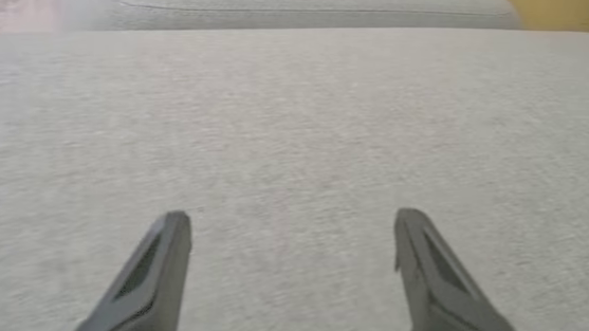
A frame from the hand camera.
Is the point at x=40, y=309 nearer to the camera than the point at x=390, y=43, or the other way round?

point at x=40, y=309

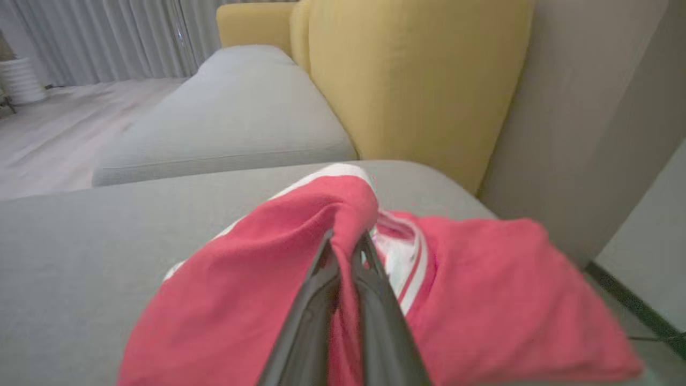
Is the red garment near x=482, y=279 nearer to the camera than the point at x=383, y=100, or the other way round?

red garment near x=482, y=279

